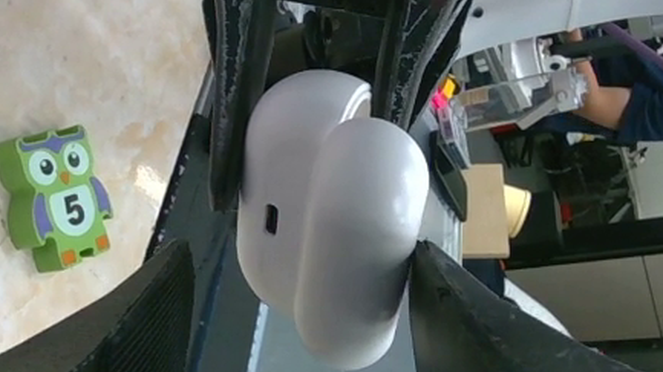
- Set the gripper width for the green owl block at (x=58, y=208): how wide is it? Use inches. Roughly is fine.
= 2
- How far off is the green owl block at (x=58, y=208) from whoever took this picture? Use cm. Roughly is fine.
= 34
